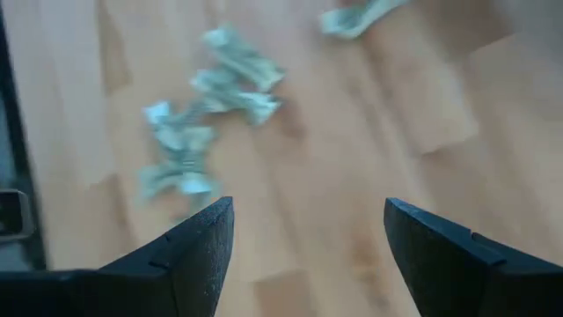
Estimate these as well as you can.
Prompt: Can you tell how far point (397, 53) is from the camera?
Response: Estimated at 19.3cm.

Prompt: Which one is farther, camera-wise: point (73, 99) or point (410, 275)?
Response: The farther one is point (73, 99).

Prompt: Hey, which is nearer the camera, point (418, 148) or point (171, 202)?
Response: Point (418, 148) is closer to the camera.

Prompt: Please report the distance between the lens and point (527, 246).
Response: Point (527, 246) sits about 16.2cm away.

